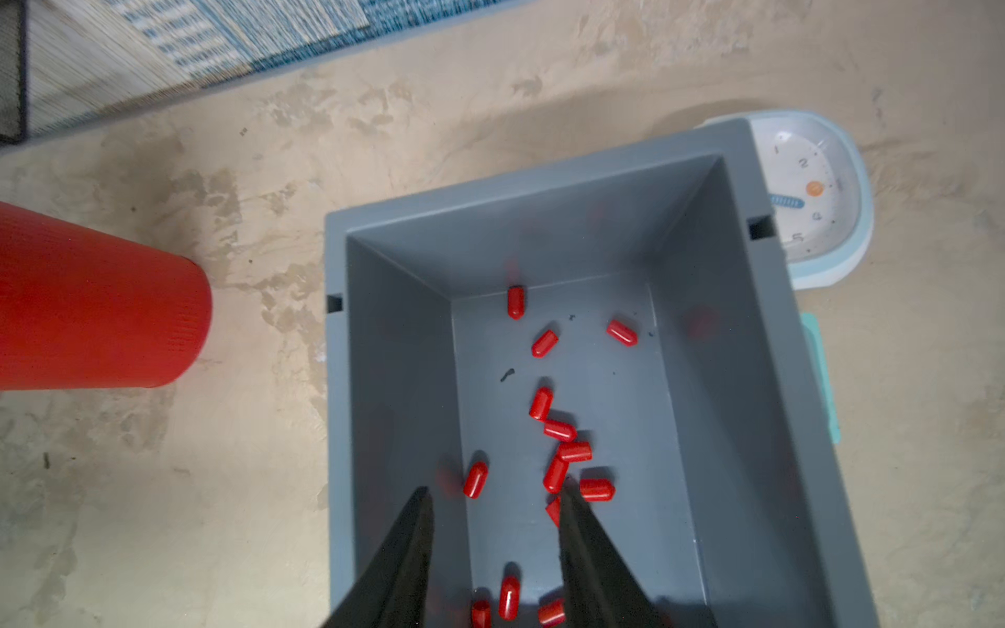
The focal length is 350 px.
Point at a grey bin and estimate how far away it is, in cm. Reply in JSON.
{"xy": [633, 234], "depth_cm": 17.4}
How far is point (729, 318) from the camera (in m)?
0.124
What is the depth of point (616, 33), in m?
0.265
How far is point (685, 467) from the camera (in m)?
0.197
